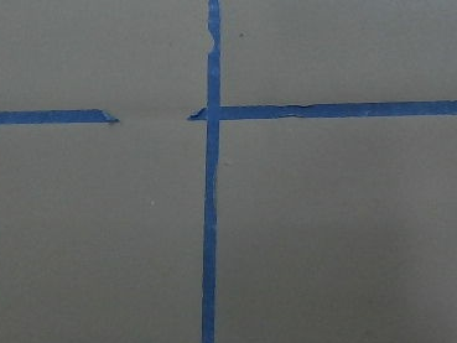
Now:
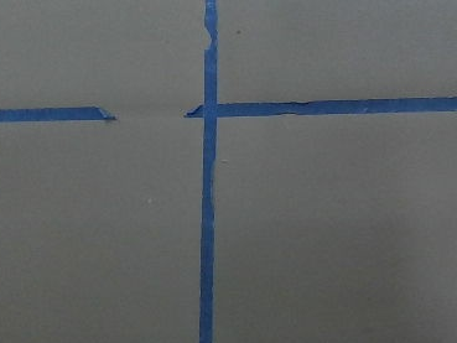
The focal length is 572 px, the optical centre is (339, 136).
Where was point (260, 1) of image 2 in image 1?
[263, 5]
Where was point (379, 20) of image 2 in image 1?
[382, 24]
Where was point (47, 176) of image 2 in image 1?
[50, 178]
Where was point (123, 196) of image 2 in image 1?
[125, 198]
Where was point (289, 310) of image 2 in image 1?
[291, 312]
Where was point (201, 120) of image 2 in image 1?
[204, 123]
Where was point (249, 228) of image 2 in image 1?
[251, 230]
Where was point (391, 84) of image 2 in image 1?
[394, 88]
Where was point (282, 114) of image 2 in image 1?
[285, 117]
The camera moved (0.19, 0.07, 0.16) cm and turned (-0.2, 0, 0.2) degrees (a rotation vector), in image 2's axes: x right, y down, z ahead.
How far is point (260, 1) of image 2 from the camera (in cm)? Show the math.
Same point in image 1: (263, 5)
Lens distortion: small
With the camera's turn undone = (263, 5) rotated by (0.2, 0, -0.2) degrees = (262, 3)
Shift in x = 262 - 260 = 2 px, too small to triangulate
Depth by eye: about 42.2 cm
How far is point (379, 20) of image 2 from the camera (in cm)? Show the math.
Same point in image 1: (382, 24)
Lens distortion: small
With the camera's turn undone = (382, 24) rotated by (0.2, 0, -0.2) degrees = (382, 22)
Shift in x = 382 - 379 = 3 px, too small to triangulate
Depth by eye: about 41.0 cm
